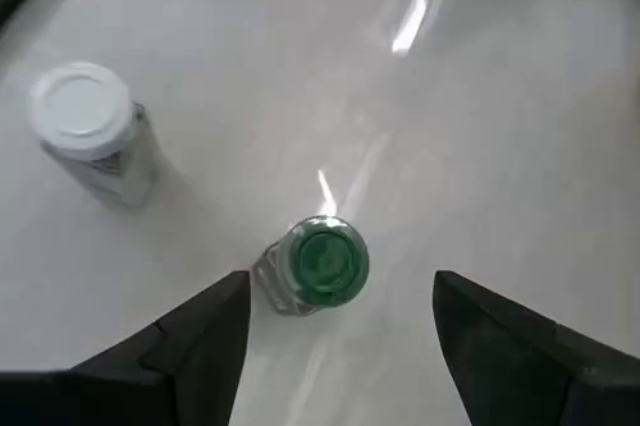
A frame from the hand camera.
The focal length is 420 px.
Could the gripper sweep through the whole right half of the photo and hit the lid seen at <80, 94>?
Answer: no
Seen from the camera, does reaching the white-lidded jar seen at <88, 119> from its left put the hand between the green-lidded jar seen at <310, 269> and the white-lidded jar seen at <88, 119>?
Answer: no
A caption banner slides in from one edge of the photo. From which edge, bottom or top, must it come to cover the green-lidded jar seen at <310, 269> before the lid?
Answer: bottom
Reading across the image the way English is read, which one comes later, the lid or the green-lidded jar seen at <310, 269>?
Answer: the green-lidded jar
